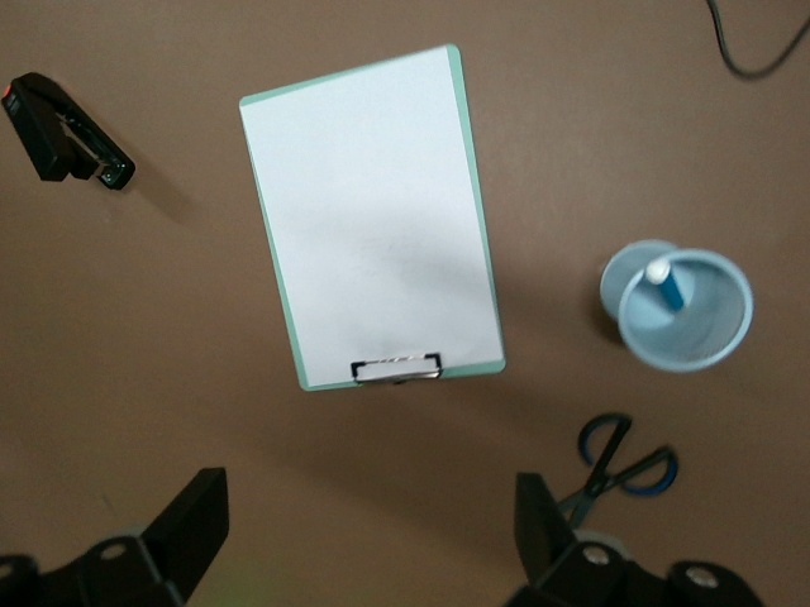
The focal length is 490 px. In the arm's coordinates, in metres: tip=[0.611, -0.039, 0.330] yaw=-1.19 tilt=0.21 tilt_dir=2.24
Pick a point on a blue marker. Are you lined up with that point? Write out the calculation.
Blue marker: at (660, 275)
Spot straight below the gripper: (461, 308)
Error right in the image ≈ 0.146 m
Error up in the image ≈ 0.047 m
Image right, in the arm's axes = (cos(yaw), sin(yaw)) = (cos(-1.19), sin(-1.19)) = (0.372, -0.928)
Image up, in the arm's axes = (-sin(yaw), cos(yaw)) = (0.928, 0.372)
Move = error right · image right + error up · image up = 0.146 · (0.372, -0.928) + 0.047 · (0.928, 0.372) = (0.098, -0.118) m
Target = tip + move = (0.611, -0.039) + (0.098, -0.118) = (0.709, -0.157) m
Distance to move = √(0.098² + (-0.118)²) = 0.153 m
Lined up (within 0.02 m)? 0.153 ≥ 0.02, so no
